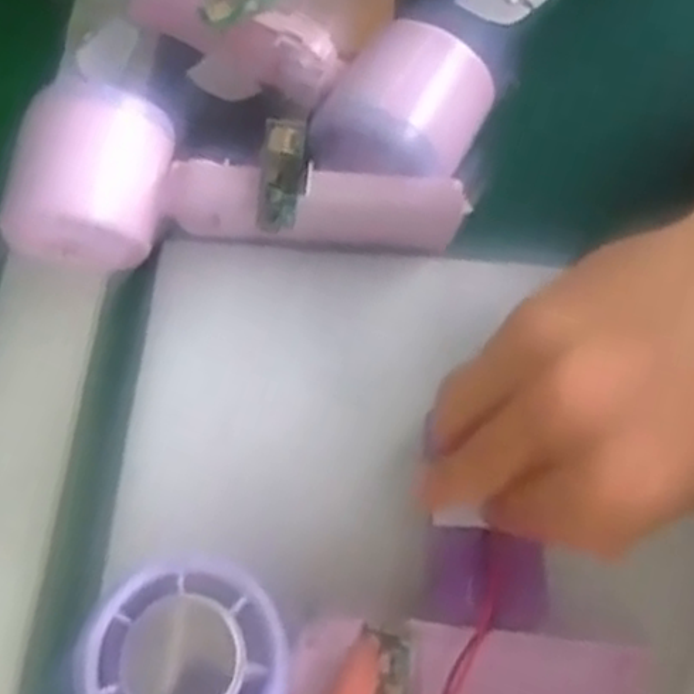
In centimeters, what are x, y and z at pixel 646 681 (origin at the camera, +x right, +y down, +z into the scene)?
(9.1, 9.8, 32.1)

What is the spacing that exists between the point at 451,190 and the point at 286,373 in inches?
3.52

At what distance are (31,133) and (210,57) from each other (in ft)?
0.326

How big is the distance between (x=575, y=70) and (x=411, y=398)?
15.5 centimetres

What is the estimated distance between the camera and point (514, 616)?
32.4 centimetres

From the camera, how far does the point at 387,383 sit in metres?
0.368

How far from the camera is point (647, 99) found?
0.393 meters

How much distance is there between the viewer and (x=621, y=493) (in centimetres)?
24.7

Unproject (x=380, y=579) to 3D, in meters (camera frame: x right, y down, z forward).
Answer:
(0.011, 0.073, 0.340)

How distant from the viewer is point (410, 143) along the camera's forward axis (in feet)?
1.155

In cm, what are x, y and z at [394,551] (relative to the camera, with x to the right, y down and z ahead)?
(1.6, 6.5, 34.3)

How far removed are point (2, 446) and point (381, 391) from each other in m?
0.138

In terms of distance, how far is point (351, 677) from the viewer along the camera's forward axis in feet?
0.969

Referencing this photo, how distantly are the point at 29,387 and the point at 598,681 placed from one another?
0.720 feet

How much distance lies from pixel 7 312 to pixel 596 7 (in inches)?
10.91

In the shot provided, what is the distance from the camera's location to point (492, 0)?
0.420 m

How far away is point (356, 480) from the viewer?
0.355 m

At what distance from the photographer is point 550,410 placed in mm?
256
